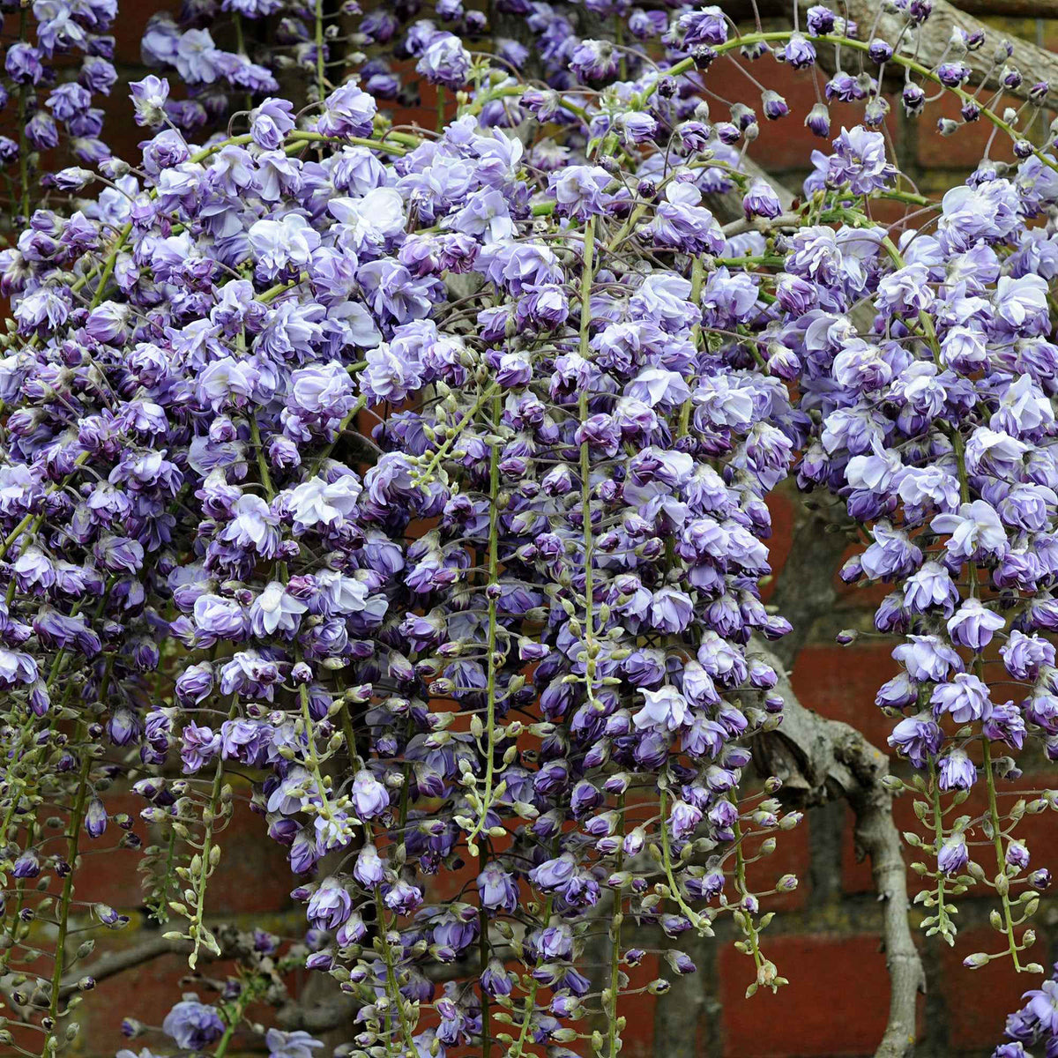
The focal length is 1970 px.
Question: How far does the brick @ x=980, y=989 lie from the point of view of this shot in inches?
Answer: 44.9

